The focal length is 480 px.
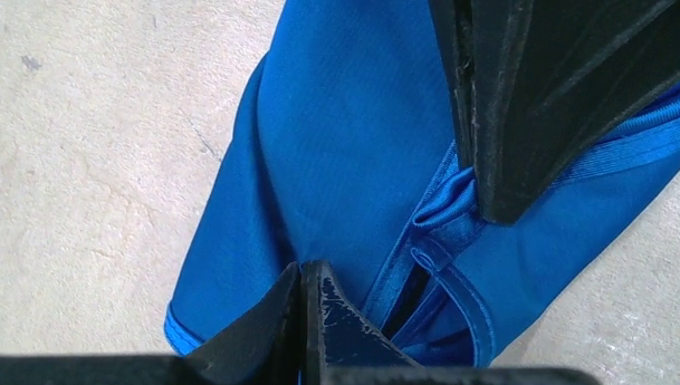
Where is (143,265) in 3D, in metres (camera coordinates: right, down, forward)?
(-0.079, 0.029, 0.192)

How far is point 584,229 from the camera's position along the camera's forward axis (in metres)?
0.139

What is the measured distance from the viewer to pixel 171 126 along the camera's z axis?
0.184 metres

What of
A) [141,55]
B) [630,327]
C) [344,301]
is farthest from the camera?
[141,55]

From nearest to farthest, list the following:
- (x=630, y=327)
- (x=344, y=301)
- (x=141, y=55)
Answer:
1. (x=344, y=301)
2. (x=630, y=327)
3. (x=141, y=55)

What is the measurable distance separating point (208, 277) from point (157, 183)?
0.047 metres

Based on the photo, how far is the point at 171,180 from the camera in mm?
186

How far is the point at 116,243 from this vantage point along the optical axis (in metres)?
0.194

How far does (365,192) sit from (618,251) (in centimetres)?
7.9

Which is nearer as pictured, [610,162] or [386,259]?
[610,162]

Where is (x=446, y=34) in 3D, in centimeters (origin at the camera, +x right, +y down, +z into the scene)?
(2.5, -3.7, 11.2)

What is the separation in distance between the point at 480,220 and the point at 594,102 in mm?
42

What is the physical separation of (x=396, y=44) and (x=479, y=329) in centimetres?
8.9

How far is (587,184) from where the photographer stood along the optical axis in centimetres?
13.6

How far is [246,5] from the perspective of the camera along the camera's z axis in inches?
6.82

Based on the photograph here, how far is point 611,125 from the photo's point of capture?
0.393ft

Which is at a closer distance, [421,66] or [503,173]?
[503,173]

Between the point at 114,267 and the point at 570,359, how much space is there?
0.566 ft

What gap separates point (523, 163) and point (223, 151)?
10.7 cm

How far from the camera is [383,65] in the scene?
0.153 m

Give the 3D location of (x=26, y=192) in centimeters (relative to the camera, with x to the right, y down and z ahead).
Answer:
(-13.6, 0.0, 20.5)

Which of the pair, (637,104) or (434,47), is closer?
(637,104)

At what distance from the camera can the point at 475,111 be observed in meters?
0.115
